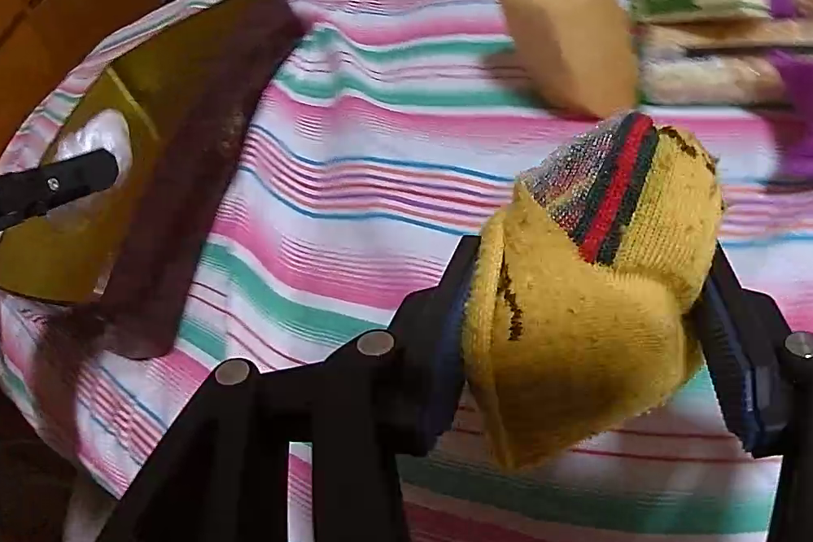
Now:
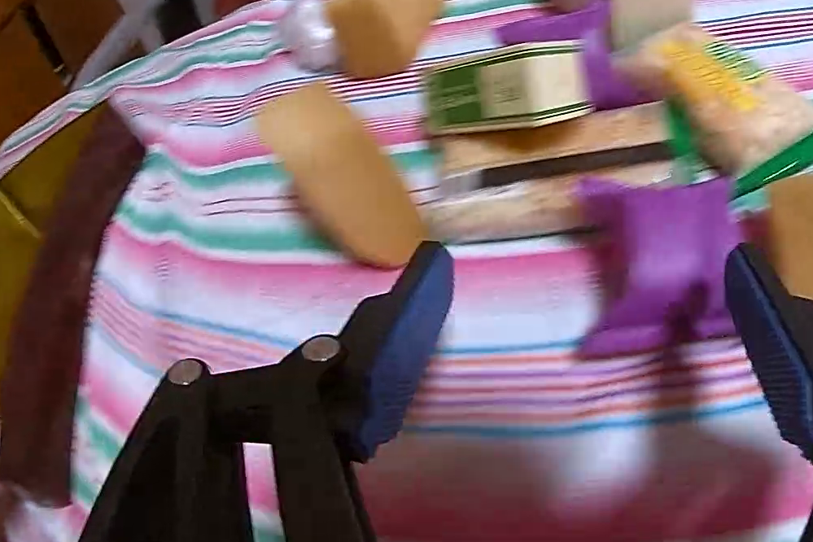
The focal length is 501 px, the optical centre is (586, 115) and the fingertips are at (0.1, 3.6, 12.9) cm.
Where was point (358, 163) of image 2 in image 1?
[600, 17]
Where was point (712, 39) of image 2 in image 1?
out of view
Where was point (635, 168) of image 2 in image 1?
[810, 57]
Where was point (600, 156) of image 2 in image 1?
[780, 49]
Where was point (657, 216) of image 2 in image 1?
out of view
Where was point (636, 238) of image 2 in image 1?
out of view
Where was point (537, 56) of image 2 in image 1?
out of view
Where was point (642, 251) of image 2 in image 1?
out of view
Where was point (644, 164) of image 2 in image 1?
out of view
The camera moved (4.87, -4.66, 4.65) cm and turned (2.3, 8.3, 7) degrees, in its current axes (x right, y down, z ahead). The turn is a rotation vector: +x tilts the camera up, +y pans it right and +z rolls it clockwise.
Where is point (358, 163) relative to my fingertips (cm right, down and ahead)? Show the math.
Same point in image 1: (600, 17)
Lens distortion: too large to triangulate
Depth ≈ 15.4 cm
Right of the camera ≈ -7.6 cm
Down from the camera ≈ 1.6 cm
From the fingertips = (right, down, depth) − fingertips = (-7.6, 1.6, 15.4) − (0.1, 3.6, 12.9) = (-7.7, -2.0, 2.5) cm
Between the fingers? no
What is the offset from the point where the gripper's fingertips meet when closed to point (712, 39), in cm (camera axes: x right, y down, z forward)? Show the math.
Same point in image 1: out of view, so can't triangulate
Depth ≈ 22.8 cm
Right of the camera ≈ 5.9 cm
Down from the camera ≈ -3.6 cm
From the fingertips = (right, down, depth) − fingertips = (5.9, -3.6, 22.8) − (0.1, 3.6, 12.9) = (5.8, -7.2, 9.9) cm
Between the fingers? no
